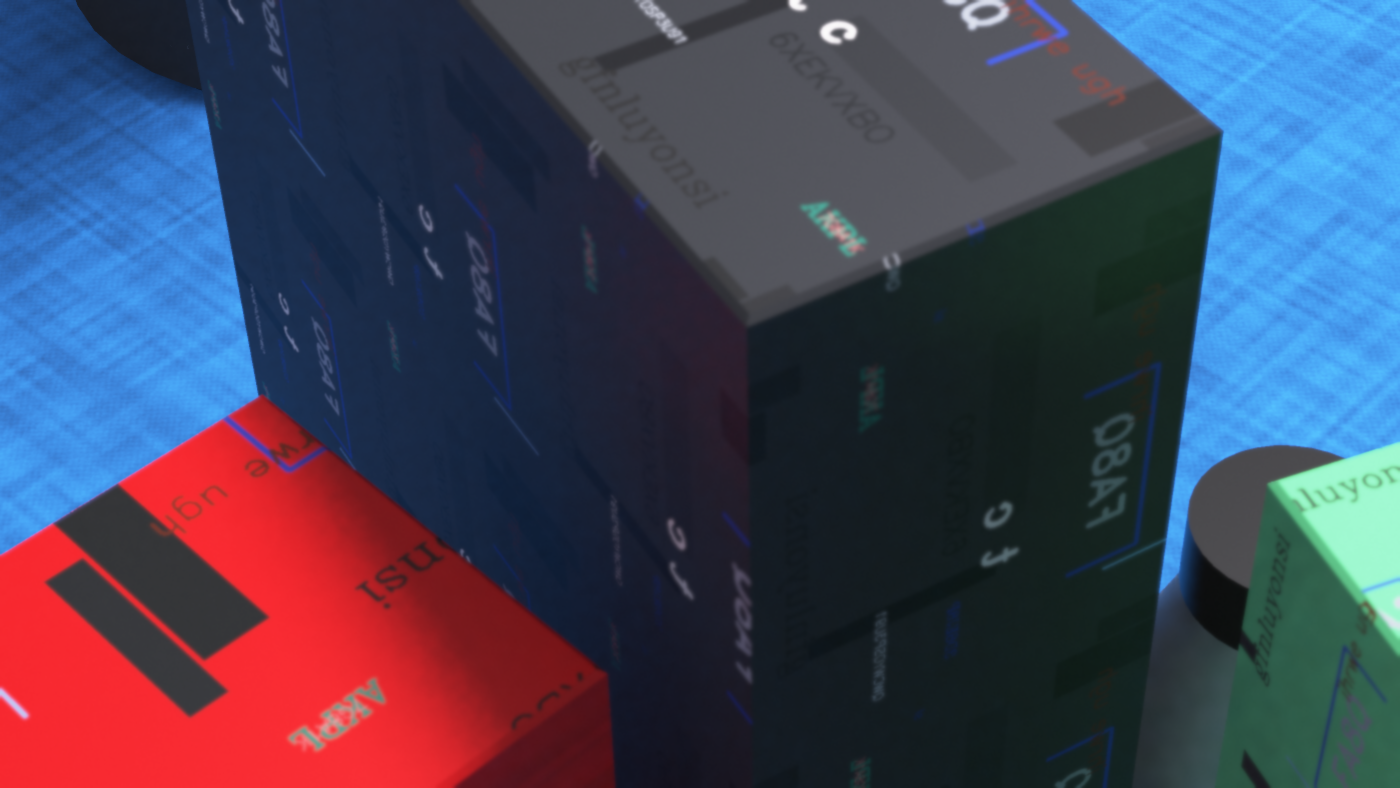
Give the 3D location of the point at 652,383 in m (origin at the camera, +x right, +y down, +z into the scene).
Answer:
(-0.005, -0.001, 0.299)

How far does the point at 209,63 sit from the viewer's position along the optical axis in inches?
16.56

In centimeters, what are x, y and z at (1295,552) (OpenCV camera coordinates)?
(6.4, 1.7, 30.0)

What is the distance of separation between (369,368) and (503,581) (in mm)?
42

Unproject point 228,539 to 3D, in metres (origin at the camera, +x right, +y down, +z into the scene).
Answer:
(-0.054, 0.017, 0.320)

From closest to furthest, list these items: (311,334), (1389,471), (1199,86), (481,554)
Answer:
(1389,471) → (481,554) → (311,334) → (1199,86)

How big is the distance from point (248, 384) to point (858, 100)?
0.315 metres

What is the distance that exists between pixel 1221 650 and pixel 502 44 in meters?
0.149

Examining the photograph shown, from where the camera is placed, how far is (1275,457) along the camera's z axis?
0.395 metres

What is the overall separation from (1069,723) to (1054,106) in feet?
0.300

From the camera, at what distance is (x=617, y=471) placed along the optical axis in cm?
32.1

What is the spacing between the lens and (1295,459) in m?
0.395

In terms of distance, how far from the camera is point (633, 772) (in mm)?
360

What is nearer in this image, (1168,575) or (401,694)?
(401,694)

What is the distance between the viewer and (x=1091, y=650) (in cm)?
34.0

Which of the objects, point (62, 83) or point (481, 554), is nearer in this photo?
point (481, 554)

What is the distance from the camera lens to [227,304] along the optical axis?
60.5 centimetres

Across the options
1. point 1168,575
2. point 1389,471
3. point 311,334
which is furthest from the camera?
point 1168,575

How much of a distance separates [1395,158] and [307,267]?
0.310 meters

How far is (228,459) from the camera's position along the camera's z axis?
33.0 centimetres

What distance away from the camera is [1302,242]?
612mm

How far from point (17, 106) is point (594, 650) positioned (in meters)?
0.351
